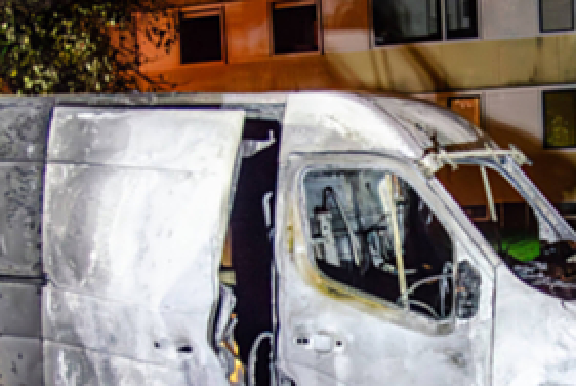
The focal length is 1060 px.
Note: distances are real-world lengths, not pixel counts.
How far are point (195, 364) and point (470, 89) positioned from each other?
67.8 feet

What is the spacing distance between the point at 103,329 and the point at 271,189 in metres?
1.33

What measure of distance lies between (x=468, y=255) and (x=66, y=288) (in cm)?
252

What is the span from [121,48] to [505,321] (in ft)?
39.2

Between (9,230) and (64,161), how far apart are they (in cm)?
61

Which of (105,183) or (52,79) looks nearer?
(105,183)

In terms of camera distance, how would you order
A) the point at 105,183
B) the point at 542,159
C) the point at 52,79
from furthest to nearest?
the point at 542,159 > the point at 52,79 > the point at 105,183

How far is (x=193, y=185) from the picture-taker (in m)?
6.16

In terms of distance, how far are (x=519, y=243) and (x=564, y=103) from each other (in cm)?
1985

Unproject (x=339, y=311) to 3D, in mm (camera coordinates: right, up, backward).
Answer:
(279, -644, -5805)

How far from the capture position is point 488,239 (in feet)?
19.5

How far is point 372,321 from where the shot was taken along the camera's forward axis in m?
5.72

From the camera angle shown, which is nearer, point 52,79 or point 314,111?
point 314,111

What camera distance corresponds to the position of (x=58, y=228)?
6.66 m

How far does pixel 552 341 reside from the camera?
17.6 ft

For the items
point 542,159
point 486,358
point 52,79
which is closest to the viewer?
point 486,358

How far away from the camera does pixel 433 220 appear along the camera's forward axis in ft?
21.3

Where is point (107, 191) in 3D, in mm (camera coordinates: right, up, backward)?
(-1047, -5, -6475)

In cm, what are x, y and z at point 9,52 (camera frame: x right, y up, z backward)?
(-334, 167, -1374)

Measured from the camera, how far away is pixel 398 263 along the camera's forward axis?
5.74 meters

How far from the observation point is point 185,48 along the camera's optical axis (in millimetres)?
29005

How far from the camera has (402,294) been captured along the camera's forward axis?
5750 mm

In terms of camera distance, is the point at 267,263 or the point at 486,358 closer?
the point at 486,358
